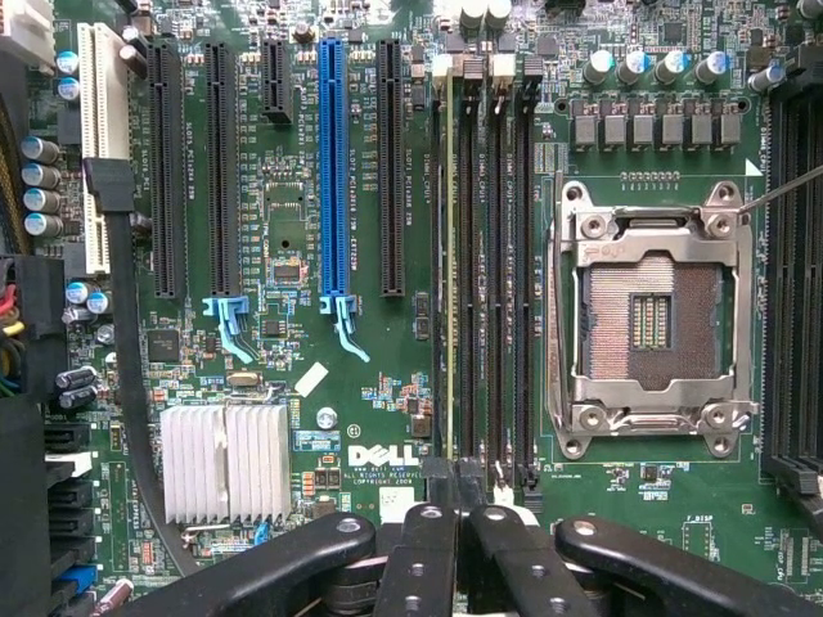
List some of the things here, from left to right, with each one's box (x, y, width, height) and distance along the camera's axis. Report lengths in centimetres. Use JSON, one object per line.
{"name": "green motherboard", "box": [50, 0, 773, 603], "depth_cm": 18.9}
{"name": "white expansion slot", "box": [77, 23, 54, 251], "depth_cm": 17.3}
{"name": "black cable", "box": [84, 158, 115, 418], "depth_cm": 16.9}
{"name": "black expansion slot", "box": [147, 40, 39, 260], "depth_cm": 17.9}
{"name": "silver heat sink", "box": [161, 405, 130, 118], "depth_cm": 18.4}
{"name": "black expansion slot", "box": [204, 42, 36, 255], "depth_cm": 17.9}
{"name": "black expansion slot", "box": [261, 40, 32, 85], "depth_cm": 17.9}
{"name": "blue expansion slot", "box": [319, 39, 50, 323], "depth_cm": 18.0}
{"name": "black expansion slot", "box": [377, 40, 28, 257], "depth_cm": 18.4}
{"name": "black memory slot", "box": [458, 99, 20, 357], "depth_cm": 18.4}
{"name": "black expansion slot", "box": [486, 98, 22, 381], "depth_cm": 18.9}
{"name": "black expansion slot", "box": [513, 58, 30, 433], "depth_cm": 17.5}
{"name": "black expansion slot", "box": [761, 46, 62, 494], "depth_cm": 19.1}

